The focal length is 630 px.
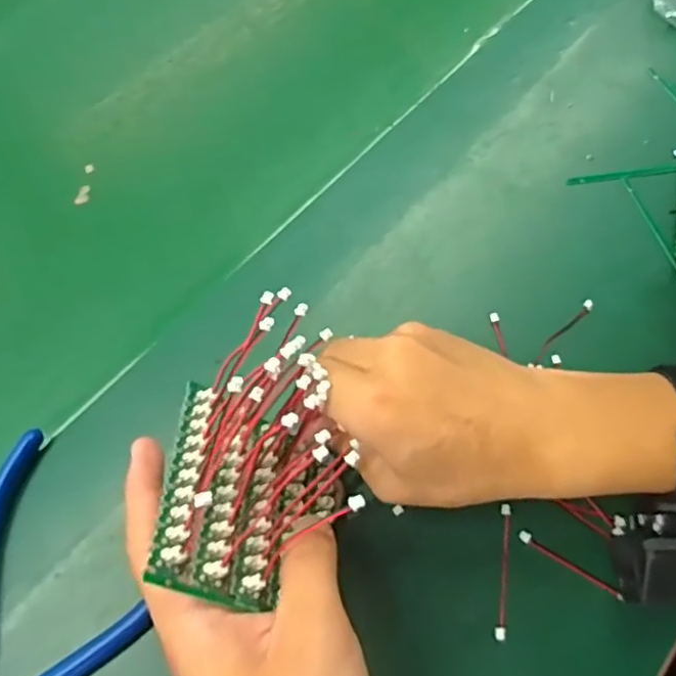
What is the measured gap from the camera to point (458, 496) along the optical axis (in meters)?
0.269

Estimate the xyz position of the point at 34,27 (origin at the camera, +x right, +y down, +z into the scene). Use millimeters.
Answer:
(-256, -275, 572)

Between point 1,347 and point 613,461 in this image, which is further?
point 1,347

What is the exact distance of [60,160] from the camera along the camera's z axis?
0.634 meters

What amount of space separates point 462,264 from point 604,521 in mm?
155

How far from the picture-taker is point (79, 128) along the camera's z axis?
0.638 meters

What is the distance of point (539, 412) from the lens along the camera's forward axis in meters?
0.260

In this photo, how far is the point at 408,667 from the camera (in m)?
0.312

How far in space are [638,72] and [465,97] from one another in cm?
12.3

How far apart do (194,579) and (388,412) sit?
0.289ft

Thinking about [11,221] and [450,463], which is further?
[11,221]

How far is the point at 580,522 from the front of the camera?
0.315m

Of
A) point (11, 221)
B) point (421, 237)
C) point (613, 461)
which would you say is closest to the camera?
point (613, 461)

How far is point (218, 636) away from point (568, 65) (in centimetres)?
38.3

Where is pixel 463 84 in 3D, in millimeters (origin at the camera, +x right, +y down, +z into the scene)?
(91, -180, 416)

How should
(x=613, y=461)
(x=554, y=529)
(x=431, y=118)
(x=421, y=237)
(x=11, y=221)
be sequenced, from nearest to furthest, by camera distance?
(x=613, y=461)
(x=554, y=529)
(x=421, y=237)
(x=431, y=118)
(x=11, y=221)

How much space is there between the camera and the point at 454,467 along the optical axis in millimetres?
259

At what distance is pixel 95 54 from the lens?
2.023ft

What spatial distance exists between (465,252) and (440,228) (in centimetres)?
2.1

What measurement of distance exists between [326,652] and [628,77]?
380mm

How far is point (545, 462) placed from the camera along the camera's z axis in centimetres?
25.8

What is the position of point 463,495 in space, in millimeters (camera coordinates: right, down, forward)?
(55, 64, 268)

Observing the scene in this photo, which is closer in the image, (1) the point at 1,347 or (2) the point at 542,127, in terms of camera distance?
(2) the point at 542,127
